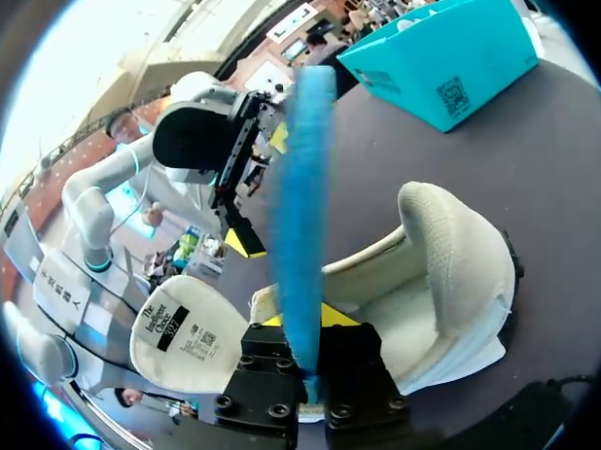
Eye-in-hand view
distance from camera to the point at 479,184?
Approx. 5.3 in.

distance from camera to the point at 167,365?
Approx. 3.4 in.

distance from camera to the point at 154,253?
Approx. 83.5 in.

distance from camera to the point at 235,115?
Approx. 6.3 in.

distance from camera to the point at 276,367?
Approx. 2.4 in.

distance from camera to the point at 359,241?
Approx. 9.1 in.

